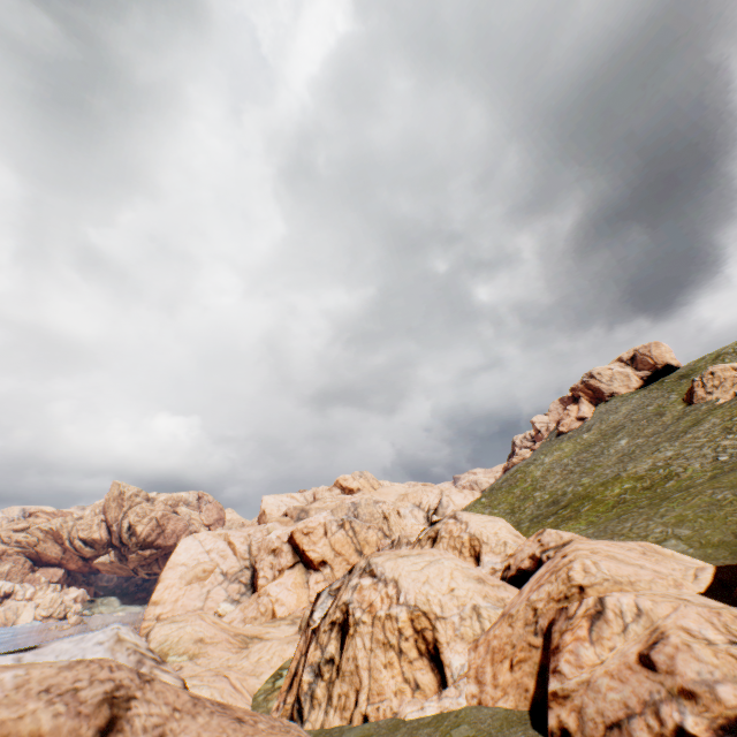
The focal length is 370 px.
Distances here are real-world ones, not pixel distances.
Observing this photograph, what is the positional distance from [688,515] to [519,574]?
1272 cm

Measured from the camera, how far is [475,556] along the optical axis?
2877 cm

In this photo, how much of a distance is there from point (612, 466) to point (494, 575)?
4576cm

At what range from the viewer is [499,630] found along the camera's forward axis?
13156 millimetres

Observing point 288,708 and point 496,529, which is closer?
point 288,708

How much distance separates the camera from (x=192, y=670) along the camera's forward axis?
72.9 ft

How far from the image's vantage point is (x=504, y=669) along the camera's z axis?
470 inches

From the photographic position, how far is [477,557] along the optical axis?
28.5 m

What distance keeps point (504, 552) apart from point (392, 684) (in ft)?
52.1

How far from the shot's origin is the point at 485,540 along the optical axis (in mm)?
29406

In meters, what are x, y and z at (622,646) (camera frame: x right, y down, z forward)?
(6.14, 6.72, 8.91)

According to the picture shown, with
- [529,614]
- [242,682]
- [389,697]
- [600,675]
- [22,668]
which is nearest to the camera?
[22,668]

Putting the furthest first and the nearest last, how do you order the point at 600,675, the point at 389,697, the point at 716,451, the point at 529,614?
the point at 716,451, the point at 389,697, the point at 529,614, the point at 600,675

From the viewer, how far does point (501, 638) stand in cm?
1279

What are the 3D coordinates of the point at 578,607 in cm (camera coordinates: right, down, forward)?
(598, 680, 1049)

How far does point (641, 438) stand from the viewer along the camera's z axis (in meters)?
64.7

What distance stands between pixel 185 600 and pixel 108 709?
76055mm

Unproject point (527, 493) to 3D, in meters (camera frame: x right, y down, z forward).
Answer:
(30.46, 23.86, 70.38)

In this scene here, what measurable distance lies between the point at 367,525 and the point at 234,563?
28.1 meters

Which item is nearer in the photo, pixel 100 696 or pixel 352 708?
pixel 100 696

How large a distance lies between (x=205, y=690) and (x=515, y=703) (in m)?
16.2

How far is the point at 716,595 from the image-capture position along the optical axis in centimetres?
1130
